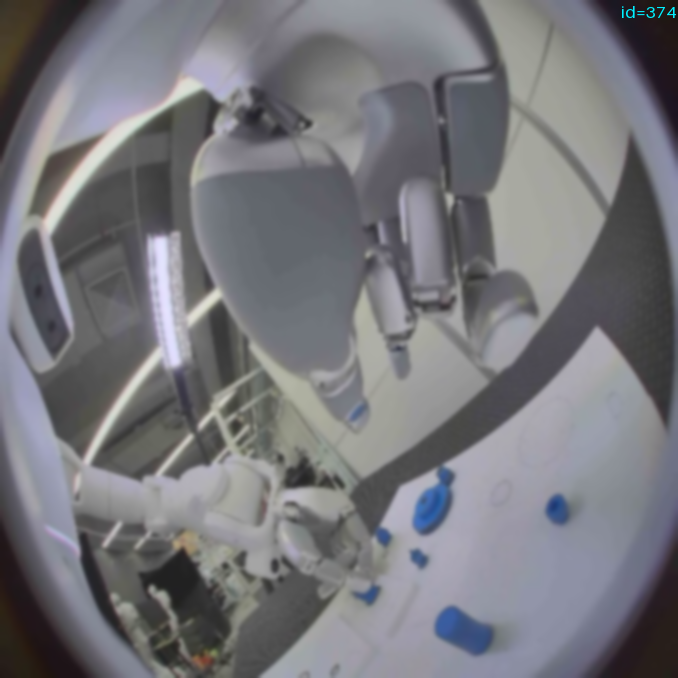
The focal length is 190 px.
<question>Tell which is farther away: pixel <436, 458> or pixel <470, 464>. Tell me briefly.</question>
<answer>pixel <436, 458></answer>
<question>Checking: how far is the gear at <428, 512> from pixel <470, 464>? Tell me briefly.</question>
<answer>approx 0.077 m</answer>
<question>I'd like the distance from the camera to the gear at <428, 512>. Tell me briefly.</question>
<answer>About 0.193 m.</answer>
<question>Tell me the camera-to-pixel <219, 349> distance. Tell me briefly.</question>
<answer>2.546 m.</answer>
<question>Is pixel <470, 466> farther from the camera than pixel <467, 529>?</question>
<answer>Yes.</answer>
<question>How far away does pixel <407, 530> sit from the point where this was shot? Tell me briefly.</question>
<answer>Looks like 0.218 m.</answer>
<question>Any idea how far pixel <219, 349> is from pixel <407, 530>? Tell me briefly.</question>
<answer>Approximately 3.069 m.</answer>
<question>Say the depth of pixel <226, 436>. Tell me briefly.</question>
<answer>1.191 m, roughly.</answer>
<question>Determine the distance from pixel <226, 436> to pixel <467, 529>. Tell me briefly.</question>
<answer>About 1.521 m, straight-line.</answer>
